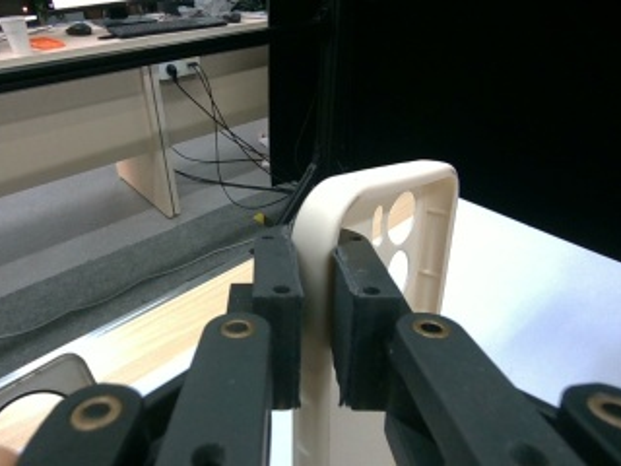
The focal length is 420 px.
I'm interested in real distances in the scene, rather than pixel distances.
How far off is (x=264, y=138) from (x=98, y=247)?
0.968 m

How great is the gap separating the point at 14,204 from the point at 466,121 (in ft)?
6.670

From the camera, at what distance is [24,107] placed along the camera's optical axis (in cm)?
128.4

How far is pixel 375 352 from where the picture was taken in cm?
8.1

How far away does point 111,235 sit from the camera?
1742 millimetres

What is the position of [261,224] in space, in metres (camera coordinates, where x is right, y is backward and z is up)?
(-0.219, -1.834, 0.038)

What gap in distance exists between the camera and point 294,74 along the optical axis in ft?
4.861

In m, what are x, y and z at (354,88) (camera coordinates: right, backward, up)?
(0.148, -1.480, 0.502)

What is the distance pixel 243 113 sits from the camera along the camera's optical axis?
1.827 m

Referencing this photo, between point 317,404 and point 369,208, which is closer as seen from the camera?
point 317,404

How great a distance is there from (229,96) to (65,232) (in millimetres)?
937

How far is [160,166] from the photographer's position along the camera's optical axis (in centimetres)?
172.6

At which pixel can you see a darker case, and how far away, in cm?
[8,418], 20.9 cm

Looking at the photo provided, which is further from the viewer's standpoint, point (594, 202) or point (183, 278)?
point (183, 278)

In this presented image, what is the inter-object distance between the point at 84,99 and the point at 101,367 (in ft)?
4.193

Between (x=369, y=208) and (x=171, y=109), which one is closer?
(x=369, y=208)

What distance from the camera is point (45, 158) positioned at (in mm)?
1402

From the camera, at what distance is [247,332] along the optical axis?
0.069m
